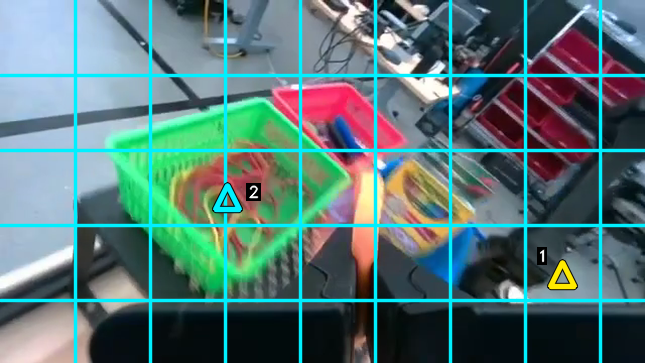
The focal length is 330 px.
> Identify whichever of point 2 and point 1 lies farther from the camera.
Point 1
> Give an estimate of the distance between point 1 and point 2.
Approximately 349.1 centimeters
